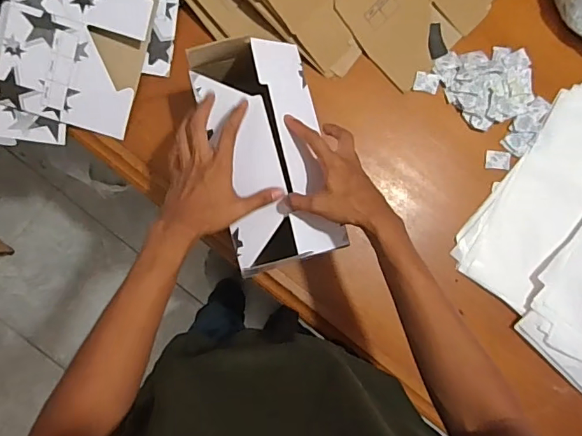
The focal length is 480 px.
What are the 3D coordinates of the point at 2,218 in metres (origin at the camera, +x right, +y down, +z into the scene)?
(-0.884, 0.001, 1.459)

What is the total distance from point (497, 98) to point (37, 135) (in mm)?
715

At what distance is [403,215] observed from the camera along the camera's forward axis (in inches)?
29.63

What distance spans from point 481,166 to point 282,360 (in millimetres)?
488

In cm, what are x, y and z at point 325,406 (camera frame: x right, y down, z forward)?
(2.7, 14.7, 37.2)

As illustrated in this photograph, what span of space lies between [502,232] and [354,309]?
0.862ft

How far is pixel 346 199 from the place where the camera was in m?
0.531

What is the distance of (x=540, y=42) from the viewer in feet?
2.595

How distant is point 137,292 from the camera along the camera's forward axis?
47.6 cm

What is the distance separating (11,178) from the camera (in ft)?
4.736

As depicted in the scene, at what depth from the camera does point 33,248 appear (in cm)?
146.6

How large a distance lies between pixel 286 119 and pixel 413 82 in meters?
0.271

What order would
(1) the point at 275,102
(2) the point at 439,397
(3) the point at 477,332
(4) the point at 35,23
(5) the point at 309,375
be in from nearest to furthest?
(5) the point at 309,375 < (2) the point at 439,397 < (1) the point at 275,102 < (4) the point at 35,23 < (3) the point at 477,332

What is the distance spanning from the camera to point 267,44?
0.598 m

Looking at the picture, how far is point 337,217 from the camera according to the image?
537 millimetres

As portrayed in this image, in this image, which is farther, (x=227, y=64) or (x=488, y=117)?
(x=488, y=117)

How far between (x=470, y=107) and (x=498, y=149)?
0.083 meters

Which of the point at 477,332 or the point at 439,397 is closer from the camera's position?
the point at 439,397

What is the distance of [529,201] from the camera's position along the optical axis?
0.758m

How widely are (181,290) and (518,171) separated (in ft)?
3.376

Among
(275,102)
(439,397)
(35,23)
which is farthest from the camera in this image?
(35,23)

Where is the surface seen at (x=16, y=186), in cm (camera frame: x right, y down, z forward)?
(-83.5, -9.6, 145.1)

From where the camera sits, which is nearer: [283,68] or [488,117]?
[283,68]
